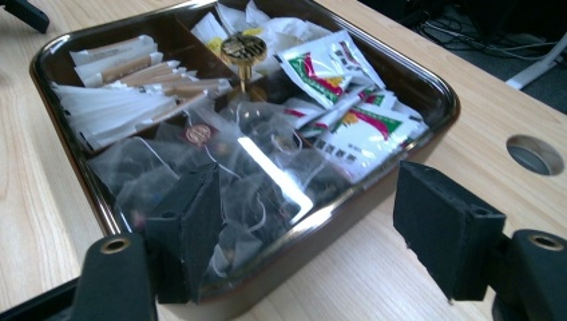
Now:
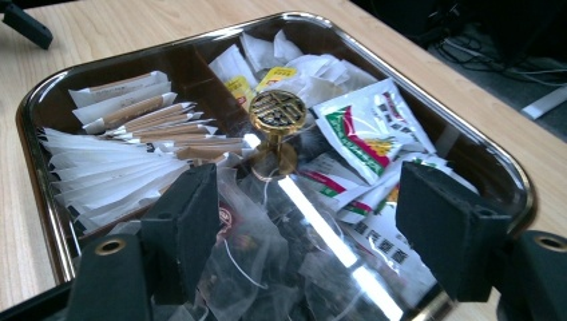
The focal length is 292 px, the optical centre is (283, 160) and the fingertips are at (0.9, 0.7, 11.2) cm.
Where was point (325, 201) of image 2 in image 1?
[289, 120]
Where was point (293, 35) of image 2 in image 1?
[262, 4]
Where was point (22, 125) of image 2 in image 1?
[36, 75]
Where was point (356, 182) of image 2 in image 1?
[314, 109]
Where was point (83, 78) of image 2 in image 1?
[80, 43]
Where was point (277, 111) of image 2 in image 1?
[243, 48]
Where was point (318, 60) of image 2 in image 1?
[284, 20]
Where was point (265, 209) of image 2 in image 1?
[238, 125]
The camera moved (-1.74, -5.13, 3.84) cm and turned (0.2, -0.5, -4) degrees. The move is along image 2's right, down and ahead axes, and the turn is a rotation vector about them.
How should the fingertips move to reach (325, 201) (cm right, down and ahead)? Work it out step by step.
In image 1: (289, 120)
Lens distortion: small
Without the rotation = (289, 120) rotated by (-0.2, 0.5, 4) degrees = (294, 122)
Disparity in y = 122 - 201 = -79 px
Pixels from centre = 122 - 160 = -38 px
Depth = (focal length * move down - pixels from centre * move ahead) / disparity = (292 * (-5.13) - (-38) * 3.84) / (-79) = (-1497.96 - (-145.92)) / (-79) = -1352.04 / (-79) = 17.1 cm
Right of the camera = (x - centre x) * depth / focal length = (325 - 283) * 17.1 / 292 = 2.5 cm
Down from the camera = (y - centre y) * depth / focal length = (201 - 160) * 17.1 / 292 = 2.4 cm
From the fingertips = (right, down, depth) - fingertips = (2.5, 2.4, 17.1) - (0.9, 0.7, 11.2) = (1.6, 1.7, 5.9) cm
Between the fingers? no
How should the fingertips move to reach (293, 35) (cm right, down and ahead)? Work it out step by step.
In image 1: (262, 4)
Lens distortion: small
Without the rotation = (262, 4) rotated by (-0.2, 0.5, 4) degrees = (275, 4)
Disparity in y = 4 - 35 = -31 px
Pixels from centre = 4 - 160 = -156 px
Depth = (focal length * move down - pixels from centre * move ahead) / disparity = (292 * (-5.13) - (-156) * 3.84) / (-31) = (-1497.96 - (-599.04)) / (-31) = -898.92 / (-31) = 29.0 cm
Right of the camera = (x - centre x) * depth / focal length = (293 - 283) * 29.0 / 292 = 1.0 cm
Down from the camera = (y - centre y) * depth / focal length = (35 - 160) * 29.0 / 292 = -12.4 cm
From the fingertips = (right, down, depth) - fingertips = (1.0, -12.4, 29.0) - (0.9, 0.7, 11.2) = (0.1, -13.1, 17.8) cm
Between the fingers? no
